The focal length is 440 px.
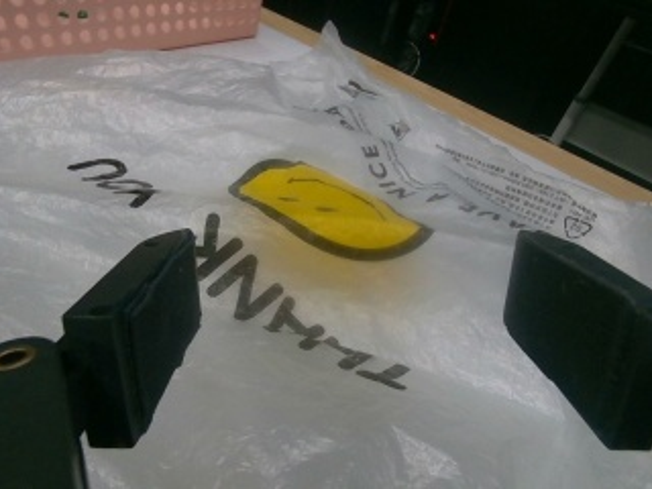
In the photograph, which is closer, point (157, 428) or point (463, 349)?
point (157, 428)

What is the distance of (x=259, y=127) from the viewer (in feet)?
1.120

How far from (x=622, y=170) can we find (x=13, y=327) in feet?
5.631

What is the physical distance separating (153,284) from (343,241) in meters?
0.182

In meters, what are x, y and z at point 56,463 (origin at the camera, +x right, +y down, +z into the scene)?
(-0.028, 0.023, 0.045)

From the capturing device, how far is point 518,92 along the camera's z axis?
1.613 metres

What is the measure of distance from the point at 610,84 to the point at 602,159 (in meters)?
0.244

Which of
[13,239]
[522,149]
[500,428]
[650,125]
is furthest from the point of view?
[650,125]

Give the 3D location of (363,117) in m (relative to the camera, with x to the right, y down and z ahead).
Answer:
(0.031, -0.107, 0.371)

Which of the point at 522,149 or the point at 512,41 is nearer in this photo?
the point at 522,149

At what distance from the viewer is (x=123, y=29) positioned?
37.6cm

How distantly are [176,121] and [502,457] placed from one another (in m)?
0.293

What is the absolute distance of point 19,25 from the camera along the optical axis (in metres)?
0.319

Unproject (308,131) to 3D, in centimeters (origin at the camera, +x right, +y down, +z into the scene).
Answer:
(-1.4, -8.9, 34.9)

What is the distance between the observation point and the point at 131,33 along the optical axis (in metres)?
0.383

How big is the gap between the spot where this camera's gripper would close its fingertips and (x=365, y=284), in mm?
128

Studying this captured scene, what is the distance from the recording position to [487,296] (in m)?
0.240

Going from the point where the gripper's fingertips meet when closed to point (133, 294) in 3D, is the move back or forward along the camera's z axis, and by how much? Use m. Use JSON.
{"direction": "back", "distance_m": 0.043}

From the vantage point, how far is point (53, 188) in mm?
248

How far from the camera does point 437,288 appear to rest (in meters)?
0.243

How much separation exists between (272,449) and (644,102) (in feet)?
5.304

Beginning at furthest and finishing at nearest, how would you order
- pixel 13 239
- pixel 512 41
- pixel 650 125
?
pixel 512 41 → pixel 650 125 → pixel 13 239

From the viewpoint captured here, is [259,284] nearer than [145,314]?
No

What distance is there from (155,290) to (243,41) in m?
0.456

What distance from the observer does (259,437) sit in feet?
0.553

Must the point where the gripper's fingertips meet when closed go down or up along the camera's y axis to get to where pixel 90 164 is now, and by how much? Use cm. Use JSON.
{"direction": "up", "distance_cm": 5.6}

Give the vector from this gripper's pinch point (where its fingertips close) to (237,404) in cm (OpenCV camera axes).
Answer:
(-4.2, 5.8, 6.4)
